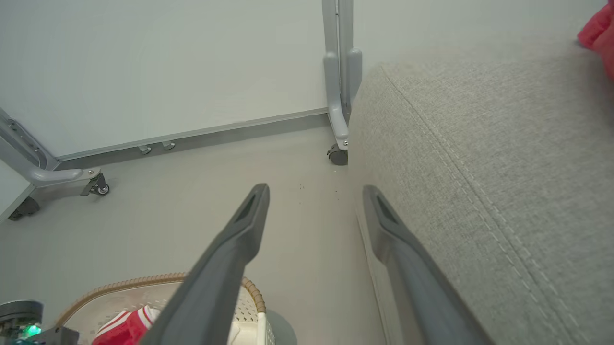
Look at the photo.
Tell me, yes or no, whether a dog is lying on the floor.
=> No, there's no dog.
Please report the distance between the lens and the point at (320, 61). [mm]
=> Roughly 640 millimetres.
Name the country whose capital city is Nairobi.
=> Kenya
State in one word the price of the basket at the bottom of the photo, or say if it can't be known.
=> Unknown
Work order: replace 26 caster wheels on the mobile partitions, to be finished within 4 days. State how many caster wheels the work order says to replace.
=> The work order says to replace 26 caster wheels.
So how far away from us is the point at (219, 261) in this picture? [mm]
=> Roughly 72 millimetres.
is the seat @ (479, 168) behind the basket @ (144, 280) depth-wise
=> No.
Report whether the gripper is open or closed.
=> The gripper is open, with a gap between its two fingers.
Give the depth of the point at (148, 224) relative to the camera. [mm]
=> Roughly 595 millimetres.
